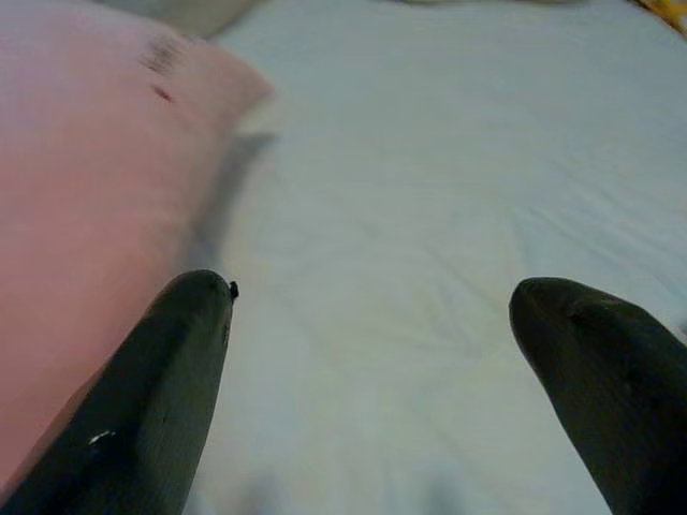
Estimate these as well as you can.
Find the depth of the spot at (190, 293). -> Around 8.7 centimetres.
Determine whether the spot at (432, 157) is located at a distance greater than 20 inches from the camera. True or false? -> False.
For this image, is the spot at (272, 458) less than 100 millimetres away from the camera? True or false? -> False.
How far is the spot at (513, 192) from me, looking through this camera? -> Around 38.7 centimetres.
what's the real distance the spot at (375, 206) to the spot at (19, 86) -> Around 24.4 centimetres.
